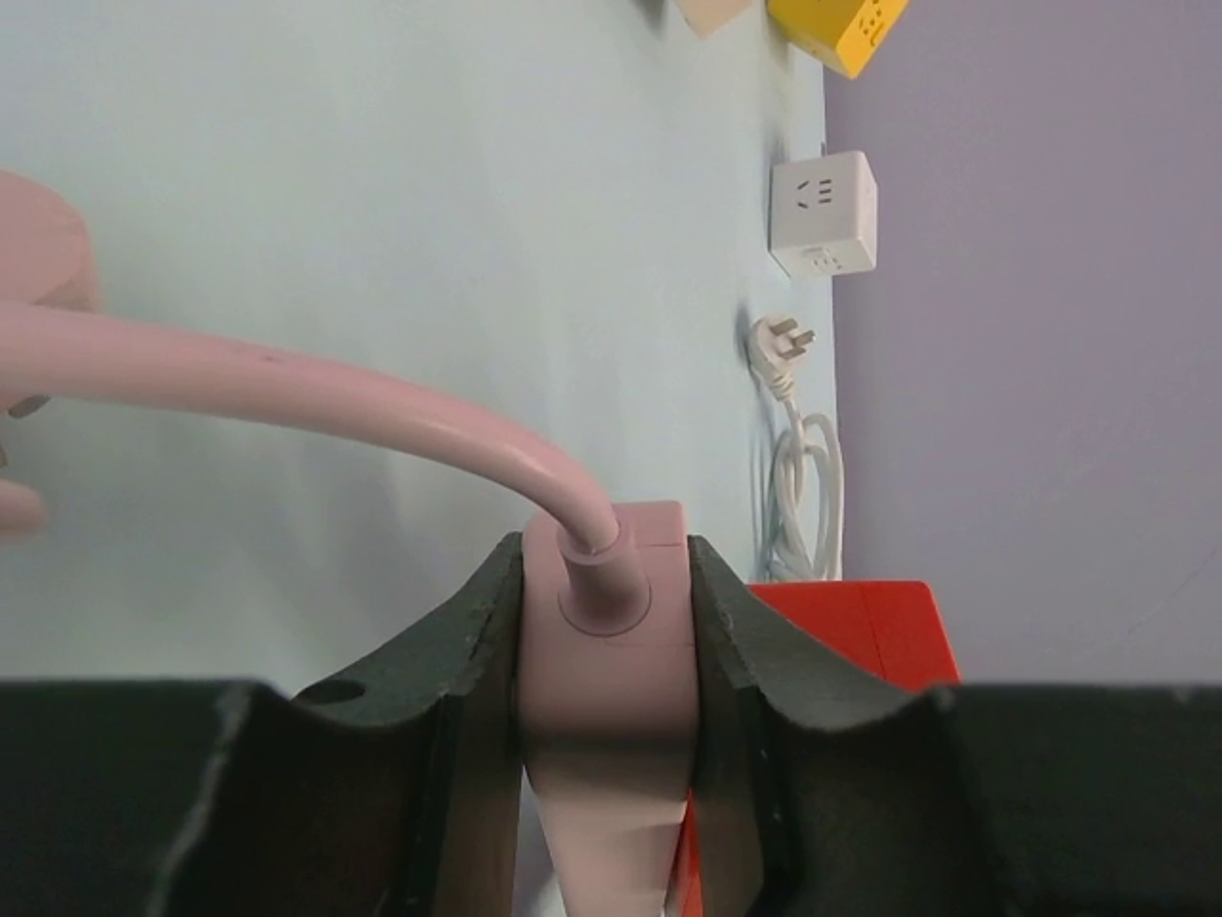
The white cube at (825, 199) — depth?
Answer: 46.9cm
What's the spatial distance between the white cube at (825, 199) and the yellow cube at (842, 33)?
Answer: 10.4cm
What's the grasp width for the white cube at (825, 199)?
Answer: 6.7cm
